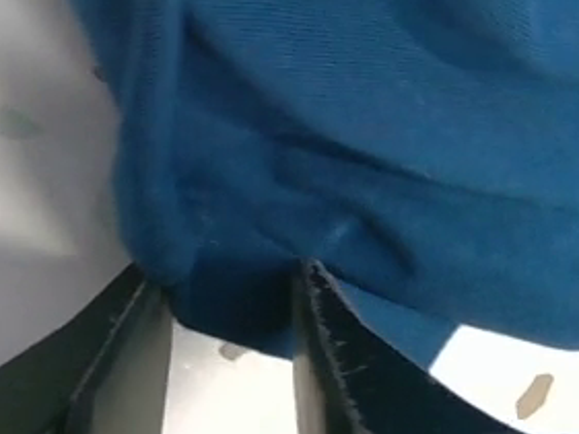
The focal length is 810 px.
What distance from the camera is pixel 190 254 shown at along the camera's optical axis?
0.466 feet

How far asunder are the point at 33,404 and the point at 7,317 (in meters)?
0.060

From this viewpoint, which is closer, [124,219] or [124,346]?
[124,346]

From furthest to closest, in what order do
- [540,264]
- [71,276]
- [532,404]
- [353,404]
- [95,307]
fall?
[532,404] > [540,264] > [71,276] > [95,307] > [353,404]

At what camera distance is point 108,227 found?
0.479 ft

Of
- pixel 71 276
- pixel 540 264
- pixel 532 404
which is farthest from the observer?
pixel 532 404

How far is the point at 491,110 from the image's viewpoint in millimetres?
144

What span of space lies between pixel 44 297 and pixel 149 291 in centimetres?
2.6

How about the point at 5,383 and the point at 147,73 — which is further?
the point at 147,73

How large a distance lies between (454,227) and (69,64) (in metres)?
0.079

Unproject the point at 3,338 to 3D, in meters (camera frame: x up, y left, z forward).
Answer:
(-0.021, 0.050, 0.141)

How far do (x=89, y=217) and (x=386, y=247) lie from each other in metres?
0.057

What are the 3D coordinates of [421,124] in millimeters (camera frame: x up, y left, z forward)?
(16, -23, 138)

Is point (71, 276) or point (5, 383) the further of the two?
point (71, 276)

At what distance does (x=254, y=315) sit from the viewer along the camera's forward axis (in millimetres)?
154

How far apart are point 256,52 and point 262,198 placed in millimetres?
33

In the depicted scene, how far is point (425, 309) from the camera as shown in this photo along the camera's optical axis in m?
0.170

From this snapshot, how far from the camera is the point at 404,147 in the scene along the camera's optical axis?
13.9 cm

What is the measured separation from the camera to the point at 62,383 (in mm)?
90

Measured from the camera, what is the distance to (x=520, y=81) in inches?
5.56

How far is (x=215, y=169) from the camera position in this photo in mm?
142

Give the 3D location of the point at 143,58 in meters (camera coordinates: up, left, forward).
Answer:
(0.024, 0.022, 0.118)

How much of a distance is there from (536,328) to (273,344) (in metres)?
0.060
